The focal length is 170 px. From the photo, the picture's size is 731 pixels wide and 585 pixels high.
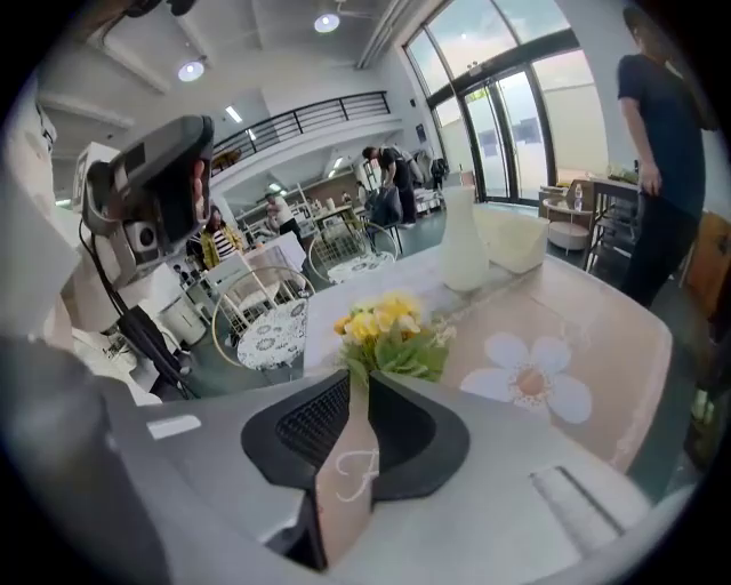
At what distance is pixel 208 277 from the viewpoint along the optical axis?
39.78 inches

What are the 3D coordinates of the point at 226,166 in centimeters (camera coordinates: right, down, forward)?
(-351.9, -311.9, 316.9)

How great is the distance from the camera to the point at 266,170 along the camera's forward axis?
3425 mm

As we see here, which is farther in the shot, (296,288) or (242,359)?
(296,288)

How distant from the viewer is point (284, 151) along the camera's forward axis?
321.5 centimetres

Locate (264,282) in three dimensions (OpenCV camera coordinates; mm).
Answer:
(-905, -45, 1445)

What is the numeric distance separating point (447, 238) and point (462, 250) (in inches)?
1.42

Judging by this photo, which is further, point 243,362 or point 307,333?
point 243,362

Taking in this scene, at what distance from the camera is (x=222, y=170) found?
3171mm

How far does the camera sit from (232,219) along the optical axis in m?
3.507

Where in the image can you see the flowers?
(383, 326)

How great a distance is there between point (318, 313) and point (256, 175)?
4772 millimetres

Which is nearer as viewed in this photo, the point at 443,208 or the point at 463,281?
the point at 463,281

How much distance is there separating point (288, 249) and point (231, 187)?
3633 mm

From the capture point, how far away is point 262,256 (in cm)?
134.0

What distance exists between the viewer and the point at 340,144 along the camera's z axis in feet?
12.453

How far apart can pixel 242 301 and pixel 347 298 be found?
4.945 ft

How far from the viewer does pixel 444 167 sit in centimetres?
313.5
